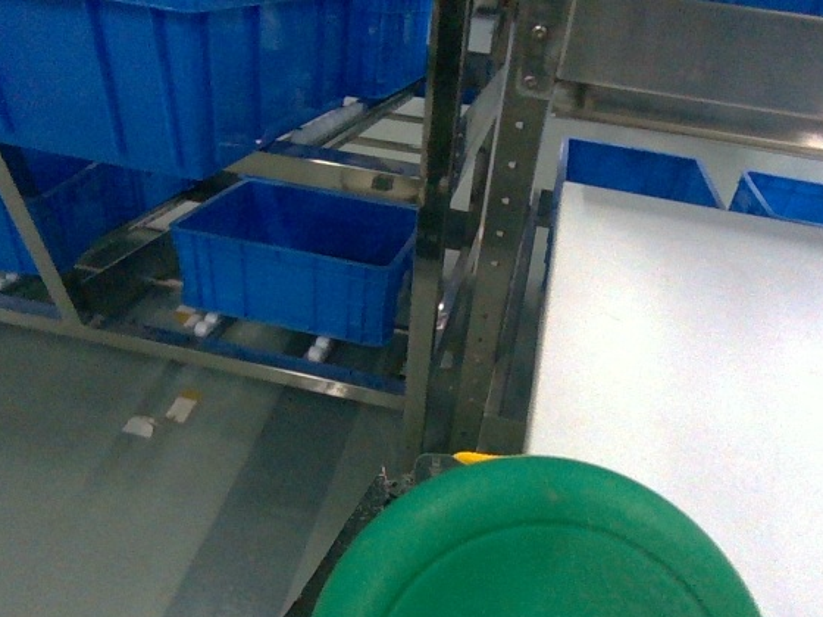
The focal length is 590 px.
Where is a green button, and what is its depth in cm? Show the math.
Position in the image: (540, 597)
Endpoints: (329, 580), (741, 580)
Apparent size = 741 − 329 = 412 px
Actual size ≈ 5.2 cm
Depth = focal length × actual size ÷ apparent size = 590 × 5.2 ÷ 412 = 7.4 cm
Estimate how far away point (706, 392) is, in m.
0.424
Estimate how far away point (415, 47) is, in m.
1.184
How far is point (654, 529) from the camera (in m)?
0.074
